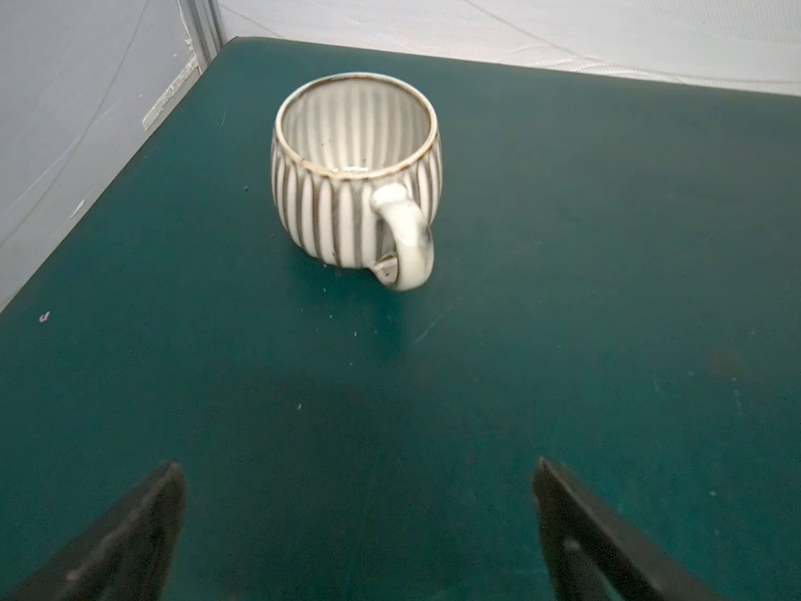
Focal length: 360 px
The striped mug is the target. How far do I shift sideways and vertically to align?
Answer:
0.3 cm to the left / 5.4 cm up
how far forward must the claw go to be level with the striped mug
Answer:
roughly 10.6 cm
